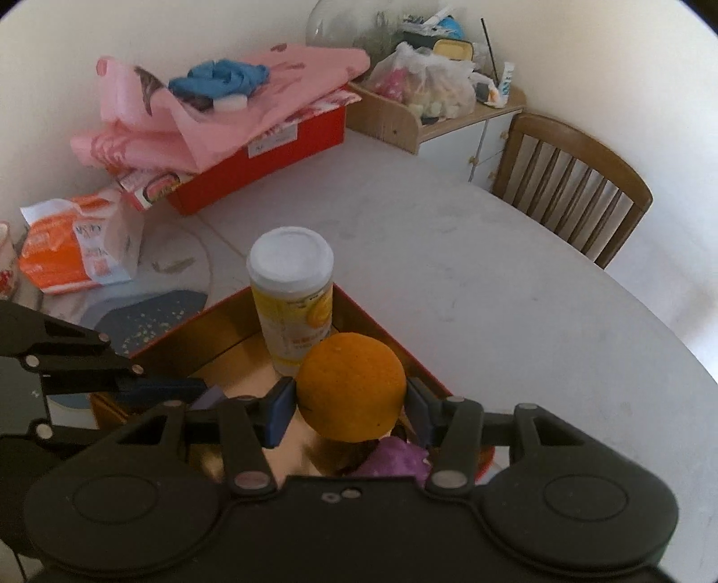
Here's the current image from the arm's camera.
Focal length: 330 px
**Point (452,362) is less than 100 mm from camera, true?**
no

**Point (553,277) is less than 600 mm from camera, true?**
yes

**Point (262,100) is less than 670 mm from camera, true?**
yes

